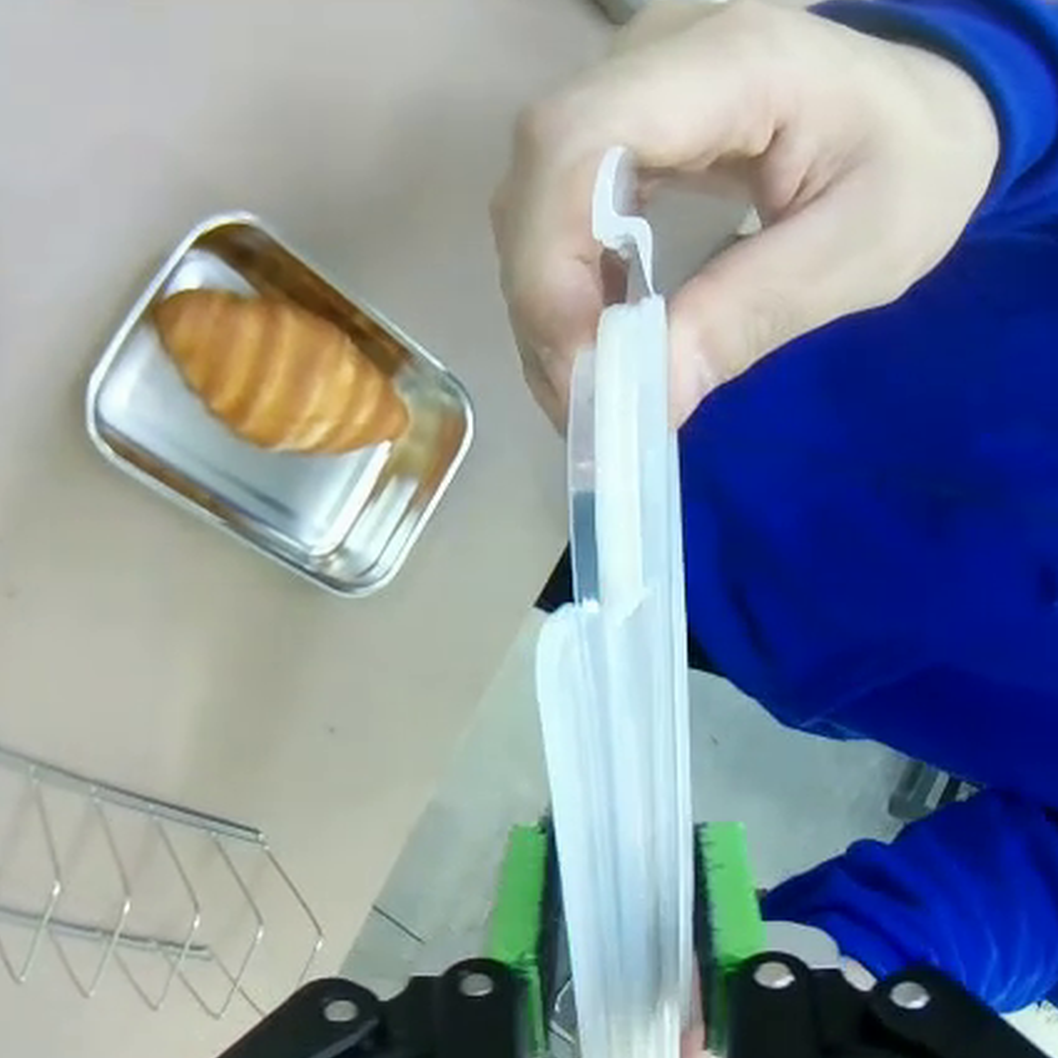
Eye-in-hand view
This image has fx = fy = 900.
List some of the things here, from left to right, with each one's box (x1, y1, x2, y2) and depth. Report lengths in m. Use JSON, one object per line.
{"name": "metal tray", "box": [87, 212, 473, 595], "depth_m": 0.496}
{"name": "croissant", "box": [152, 289, 408, 453], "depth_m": 0.404}

